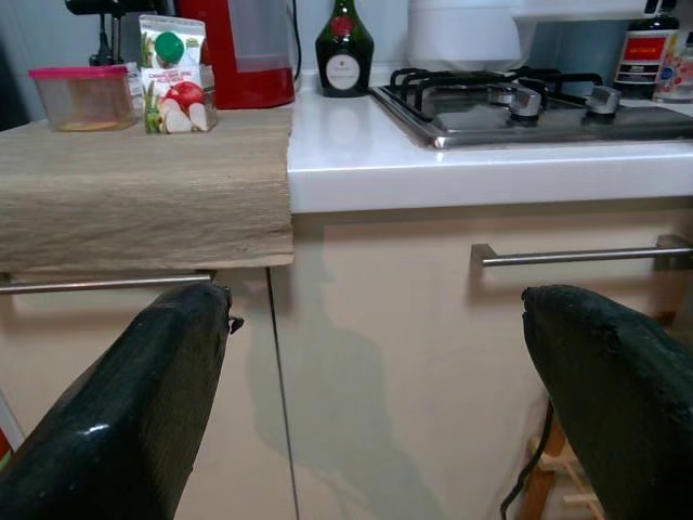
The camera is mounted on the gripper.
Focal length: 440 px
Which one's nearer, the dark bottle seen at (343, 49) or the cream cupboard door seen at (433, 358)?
Closer: the cream cupboard door
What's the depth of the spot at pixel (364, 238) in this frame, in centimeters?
About 37 cm.
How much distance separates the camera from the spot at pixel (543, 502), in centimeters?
51 cm or so.
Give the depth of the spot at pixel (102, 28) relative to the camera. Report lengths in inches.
Looks like 25 in.
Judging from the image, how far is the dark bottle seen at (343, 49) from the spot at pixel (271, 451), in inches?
It comes to 23 in.
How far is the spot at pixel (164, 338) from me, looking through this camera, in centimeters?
That's 7 cm.
